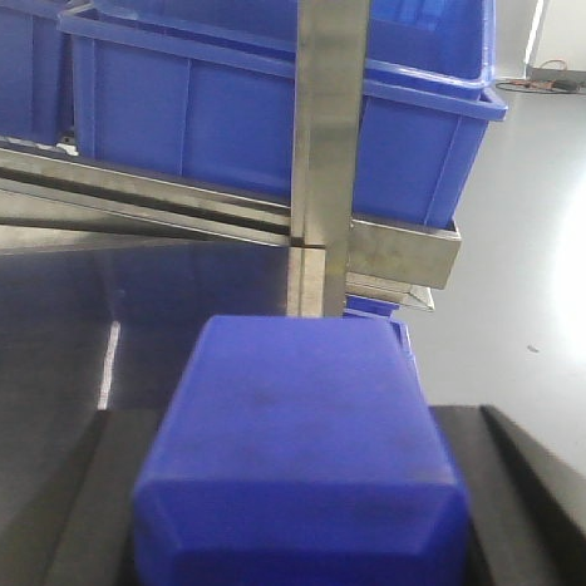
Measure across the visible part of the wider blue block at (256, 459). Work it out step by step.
Actual span ≈ 3.8 cm
Endpoints: (147, 459), (451, 459)
Apparent span = 451 - 147 = 304 px
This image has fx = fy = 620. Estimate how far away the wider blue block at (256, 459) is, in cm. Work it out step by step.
Depth = focal length × actual span / apparent span = 620 × 3.8 / 304 = 7.8 cm
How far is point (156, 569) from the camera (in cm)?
7.2
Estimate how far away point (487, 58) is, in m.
0.666
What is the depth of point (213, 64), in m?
0.645
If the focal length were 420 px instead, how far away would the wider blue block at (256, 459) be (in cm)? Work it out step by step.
Depth = focal length × actual span / apparent span = 420 × 3.8 / 304 = 5.2 cm
